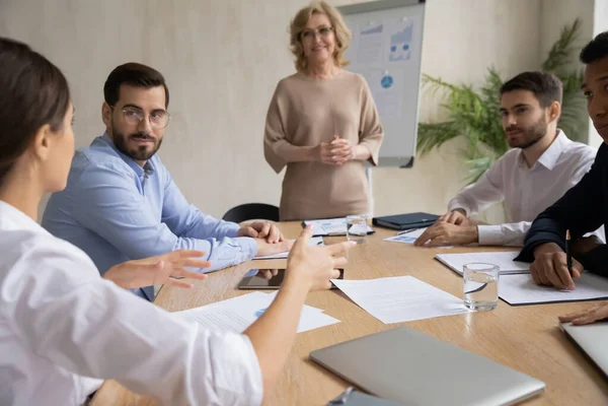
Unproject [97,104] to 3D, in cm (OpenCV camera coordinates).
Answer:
(-175, -84, 427)

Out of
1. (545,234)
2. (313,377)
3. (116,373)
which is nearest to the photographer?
(116,373)

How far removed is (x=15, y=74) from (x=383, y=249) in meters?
1.41

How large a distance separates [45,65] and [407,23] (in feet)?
10.8

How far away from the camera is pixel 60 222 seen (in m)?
1.65

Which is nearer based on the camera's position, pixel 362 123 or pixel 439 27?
pixel 362 123

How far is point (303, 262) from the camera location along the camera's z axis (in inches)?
34.9

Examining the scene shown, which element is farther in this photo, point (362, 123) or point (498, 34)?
point (498, 34)

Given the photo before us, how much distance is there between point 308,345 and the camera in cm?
100

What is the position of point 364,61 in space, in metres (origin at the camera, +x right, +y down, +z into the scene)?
(0.46, -1.08, 3.84)

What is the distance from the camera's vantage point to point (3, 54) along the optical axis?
0.72 metres

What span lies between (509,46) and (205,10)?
102 inches

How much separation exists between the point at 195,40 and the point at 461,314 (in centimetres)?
371

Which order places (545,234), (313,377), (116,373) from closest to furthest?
(116,373), (313,377), (545,234)

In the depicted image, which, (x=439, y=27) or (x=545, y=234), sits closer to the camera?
(x=545, y=234)

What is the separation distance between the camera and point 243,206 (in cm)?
297

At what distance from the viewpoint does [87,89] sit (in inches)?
168

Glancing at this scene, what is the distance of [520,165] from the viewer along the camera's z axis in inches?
95.3

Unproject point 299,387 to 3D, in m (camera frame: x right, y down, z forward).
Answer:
(-0.01, 0.30, 0.83)

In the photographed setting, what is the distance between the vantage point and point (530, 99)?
2350mm

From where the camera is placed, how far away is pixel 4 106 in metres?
0.71

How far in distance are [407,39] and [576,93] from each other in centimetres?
136

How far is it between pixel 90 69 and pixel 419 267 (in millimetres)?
3659
